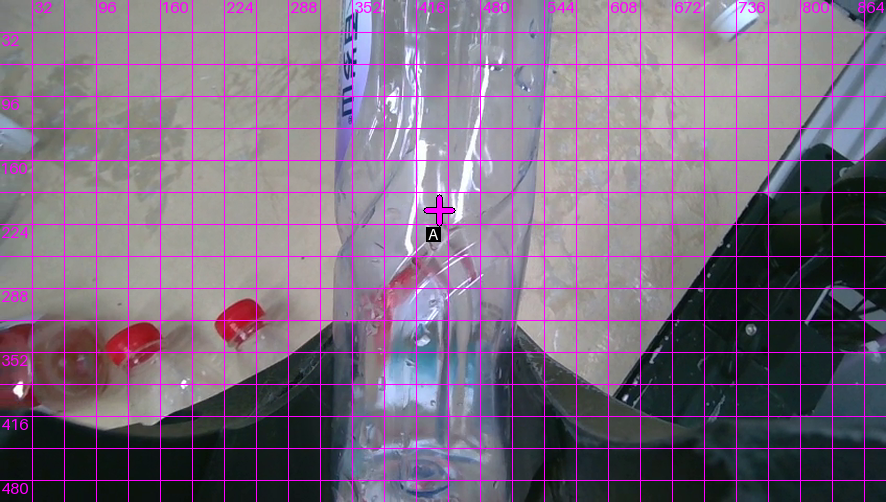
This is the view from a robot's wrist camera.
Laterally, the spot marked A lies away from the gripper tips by 5 millimeters to the right.
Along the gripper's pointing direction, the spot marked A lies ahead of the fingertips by 8 millimeters.
